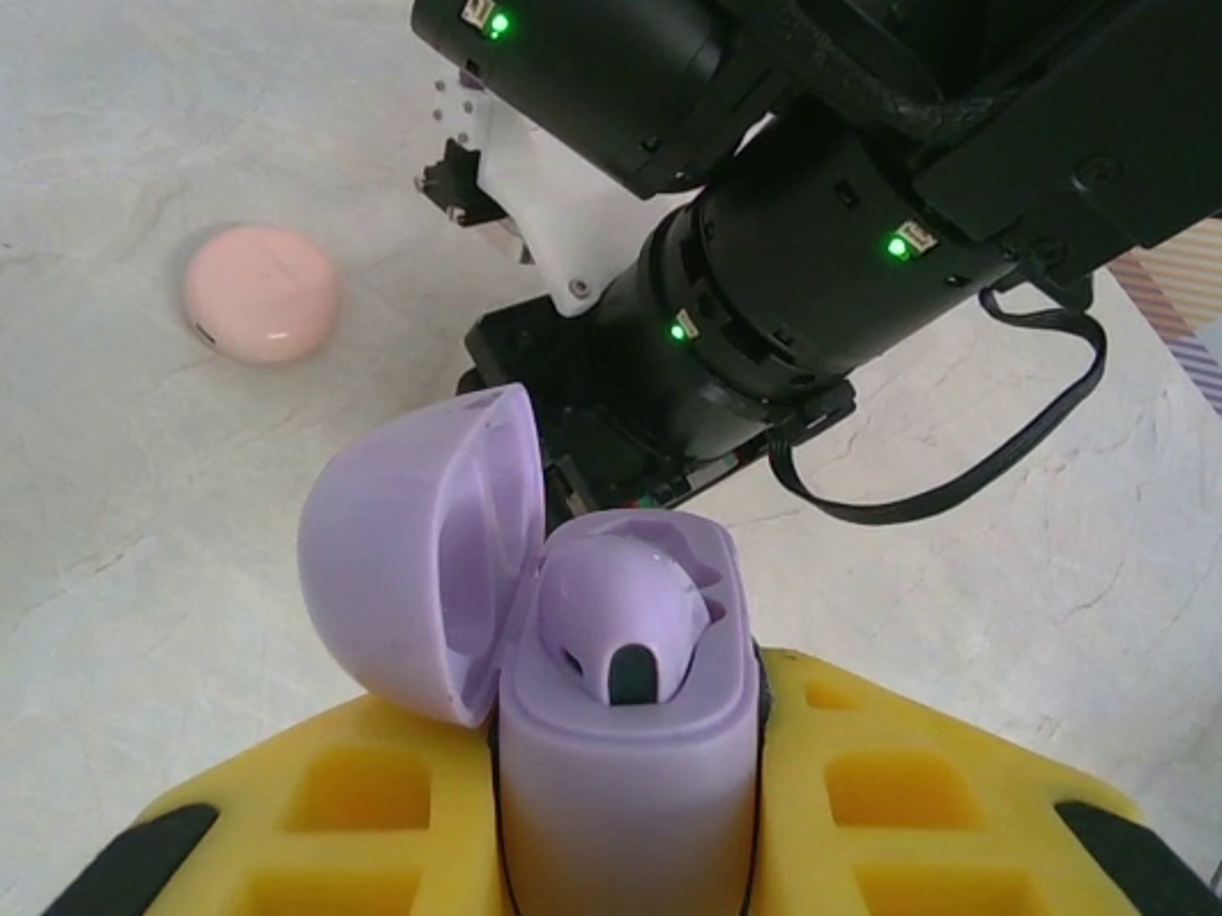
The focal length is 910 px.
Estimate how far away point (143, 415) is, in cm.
28.0
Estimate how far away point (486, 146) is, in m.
0.251
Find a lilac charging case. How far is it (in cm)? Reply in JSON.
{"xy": [615, 779], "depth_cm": 6.1}
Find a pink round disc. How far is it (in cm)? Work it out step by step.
Position in the image: (261, 295)
Edge pixels: (182, 295), (341, 295)
Apparent size = 341 - 182 = 159 px
Physical size ~ 5.0 cm
Depth = focal length * physical size / apparent size = 910 * 5.0 / 159 = 28.6 cm
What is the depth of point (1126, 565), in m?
0.467
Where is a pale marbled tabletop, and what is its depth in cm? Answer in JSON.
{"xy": [88, 571], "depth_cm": 25.4}
